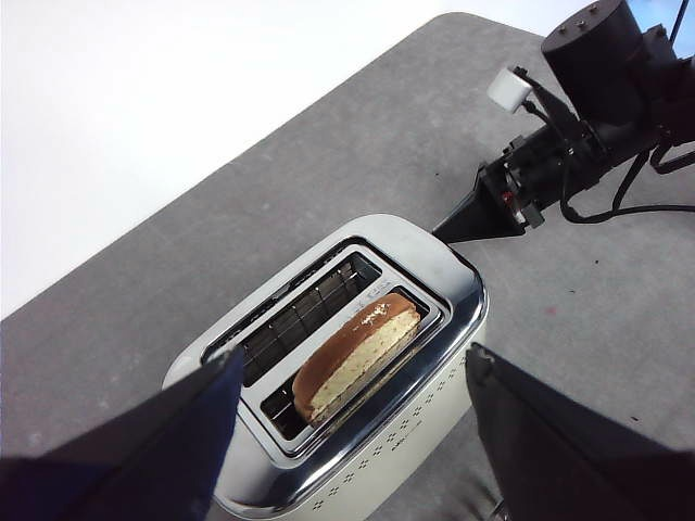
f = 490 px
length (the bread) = 106 mm
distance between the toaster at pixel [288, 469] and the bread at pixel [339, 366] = 74 mm
